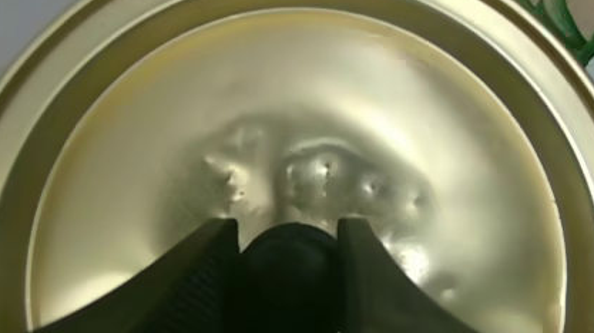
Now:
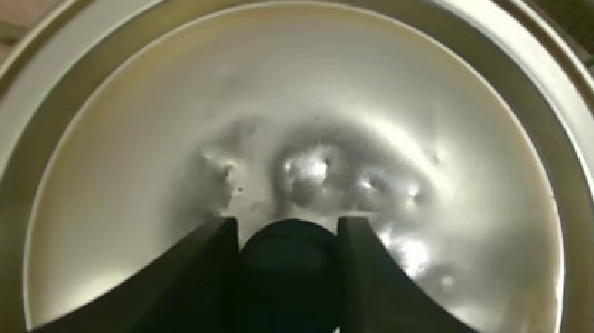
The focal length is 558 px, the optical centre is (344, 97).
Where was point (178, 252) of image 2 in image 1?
on the gripper
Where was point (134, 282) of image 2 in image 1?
on the gripper
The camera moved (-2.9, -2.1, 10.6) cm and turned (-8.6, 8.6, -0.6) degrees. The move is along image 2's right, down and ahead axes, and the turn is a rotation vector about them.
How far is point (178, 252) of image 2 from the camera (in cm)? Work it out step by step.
In image 1: it moves with the camera, so can't triangulate
Estimated depth: about 10.7 cm
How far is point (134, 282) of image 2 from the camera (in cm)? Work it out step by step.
In image 1: it moves with the camera, so can't triangulate
Estimated depth: about 9.2 cm
